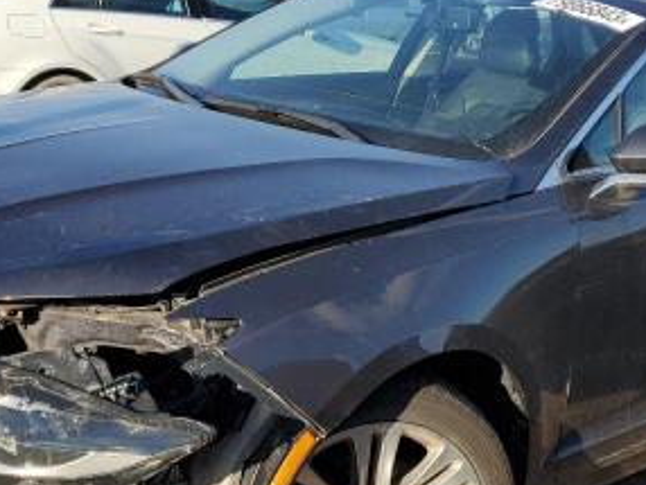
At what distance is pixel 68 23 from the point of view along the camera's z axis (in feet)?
27.5

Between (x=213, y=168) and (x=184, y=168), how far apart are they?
0.07 m

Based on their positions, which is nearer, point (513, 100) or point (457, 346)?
point (457, 346)

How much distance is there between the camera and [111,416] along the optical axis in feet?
6.98

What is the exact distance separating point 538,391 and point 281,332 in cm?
86

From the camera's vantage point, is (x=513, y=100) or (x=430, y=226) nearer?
(x=430, y=226)

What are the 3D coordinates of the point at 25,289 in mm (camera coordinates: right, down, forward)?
(-591, 96, 2338)

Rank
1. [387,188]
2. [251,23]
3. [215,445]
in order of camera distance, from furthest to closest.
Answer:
[251,23]
[387,188]
[215,445]

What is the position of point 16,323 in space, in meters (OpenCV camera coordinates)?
(-0.64, 0.17, 2.47)

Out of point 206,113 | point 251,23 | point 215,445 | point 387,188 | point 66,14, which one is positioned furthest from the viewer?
point 66,14

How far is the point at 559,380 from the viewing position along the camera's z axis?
299 cm

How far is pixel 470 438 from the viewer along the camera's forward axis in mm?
2763

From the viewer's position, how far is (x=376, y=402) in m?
2.61

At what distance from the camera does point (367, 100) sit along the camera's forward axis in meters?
3.50

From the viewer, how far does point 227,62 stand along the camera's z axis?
13.3 feet

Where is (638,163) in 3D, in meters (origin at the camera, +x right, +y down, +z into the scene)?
(0.84, -0.21, 3.05)

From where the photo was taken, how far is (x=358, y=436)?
2591mm

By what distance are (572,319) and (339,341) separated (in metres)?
0.82

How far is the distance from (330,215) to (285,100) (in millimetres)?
1050

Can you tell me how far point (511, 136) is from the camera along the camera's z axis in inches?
122

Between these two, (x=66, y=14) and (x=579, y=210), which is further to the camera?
(x=66, y=14)

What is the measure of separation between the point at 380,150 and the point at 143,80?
4.30ft

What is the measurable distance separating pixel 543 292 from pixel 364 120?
0.79 m
